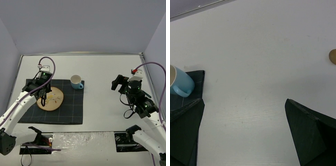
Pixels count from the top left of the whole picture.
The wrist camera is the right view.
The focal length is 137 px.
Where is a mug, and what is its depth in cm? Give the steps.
Position in the image: (180, 84)
Edge pixels: (170, 93), (177, 68)
Span in the image = √((177 − 170)² + (93 − 68)²) = 26 px
Physical span ≈ 7.8 cm
Distance = focal length × physical span ÷ span in the image = 137 × 7.8 ÷ 26 = 41.1 cm
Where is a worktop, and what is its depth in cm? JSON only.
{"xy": [265, 52], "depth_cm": 42.7}
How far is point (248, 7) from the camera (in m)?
0.508
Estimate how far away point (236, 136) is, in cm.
37.2
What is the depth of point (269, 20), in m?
0.461
